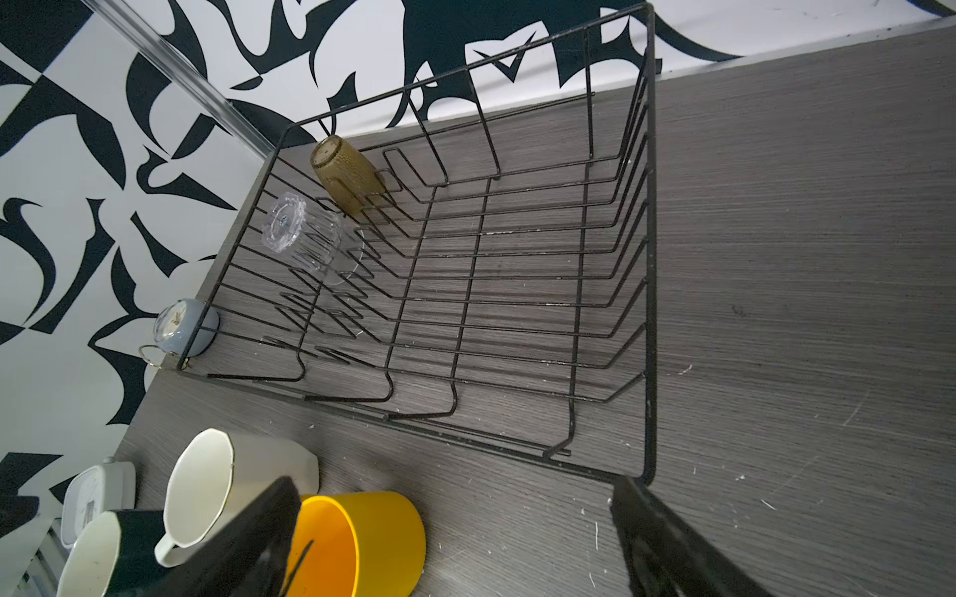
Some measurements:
Query: If the amber tumbler at (343, 168) got shoved toward the black mug at (127, 542), would it move to the right from the camera's view?
Result: No.
Query: So that the arms' paths don't cross, which object should the right-hand arm in the image handle, the yellow mug at (360, 533) or the black mug at (127, 542)?
Result: The yellow mug.
Query: If you had to nudge the cream mug at (237, 473) out of the gripper's reach, which direction, right or left, in the camera frame would you nudge it?
Result: Left.
Query: If the camera faces along -z, as in OpenGL, which would have the larger z coordinate, the amber tumbler at (343, 168) or the cream mug at (237, 473)?
Result: The cream mug.
